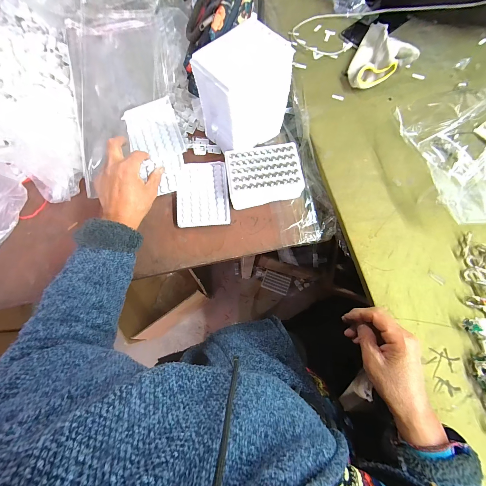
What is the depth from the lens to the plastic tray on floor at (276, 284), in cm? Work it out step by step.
Edge pixels: (262, 278), (289, 287)
Actual size parallel to the image plane ≈ 13.4 cm
Size in pixels = √((289 − 262)² + (287 − 278)²) = 28 px
Focal length ≈ 230 px
Distance = focal length × actual size ÷ size in pixels = 230 × 13.4 ÷ 28 = 110.1 cm
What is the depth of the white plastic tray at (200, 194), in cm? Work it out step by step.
Edge pixels: (203, 163), (203, 226)
Actual size parallel to the image plane ≈ 12.0 cm
Size in pixels = 226 − 163 = 63 px
Distance = focal length × actual size ÷ size in pixels = 230 × 12.0 ÷ 63 = 43.8 cm
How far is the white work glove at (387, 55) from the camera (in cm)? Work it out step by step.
Edge pixels: (394, 37), (354, 88)
Actual size parallel to the image plane ≈ 12.8 cm
Size in pixels = √((394 − 354)² + (88 − 37)²) = 65 px
Distance = focal length × actual size ÷ size in pixels = 230 × 12.8 ÷ 65 = 45.3 cm
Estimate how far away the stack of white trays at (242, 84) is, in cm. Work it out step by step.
Edge pixels: (251, 16), (251, 148)
Actual size parallel to the image plane ≈ 22.9 cm
Size in pixels = 148 − 16 = 132 px
Distance = focal length × actual size ÷ size in pixels = 230 × 22.9 ÷ 132 = 39.9 cm
